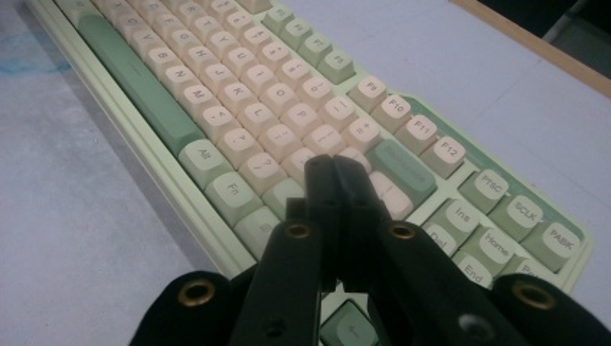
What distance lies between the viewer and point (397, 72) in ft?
0.869

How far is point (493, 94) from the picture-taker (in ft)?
0.896

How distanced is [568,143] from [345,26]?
21.4cm

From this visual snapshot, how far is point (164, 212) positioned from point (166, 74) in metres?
0.076

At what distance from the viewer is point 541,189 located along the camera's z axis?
0.717ft

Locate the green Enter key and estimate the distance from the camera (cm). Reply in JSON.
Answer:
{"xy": [401, 170], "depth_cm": 15.7}

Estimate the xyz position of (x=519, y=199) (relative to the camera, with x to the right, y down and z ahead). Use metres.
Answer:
(0.106, 0.013, 0.153)

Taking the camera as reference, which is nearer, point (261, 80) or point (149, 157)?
point (149, 157)

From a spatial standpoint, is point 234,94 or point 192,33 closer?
point 234,94

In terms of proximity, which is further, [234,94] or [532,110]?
[532,110]

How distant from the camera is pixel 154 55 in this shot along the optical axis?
0.178 meters

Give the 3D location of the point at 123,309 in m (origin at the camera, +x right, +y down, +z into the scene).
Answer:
(-0.077, 0.058, 0.131)

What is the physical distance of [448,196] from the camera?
0.528 feet

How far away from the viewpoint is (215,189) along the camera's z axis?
0.457ft

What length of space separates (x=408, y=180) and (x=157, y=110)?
131 millimetres

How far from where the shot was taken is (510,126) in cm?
25.2

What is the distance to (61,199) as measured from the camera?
0.152 meters

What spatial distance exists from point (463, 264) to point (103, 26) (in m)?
0.236
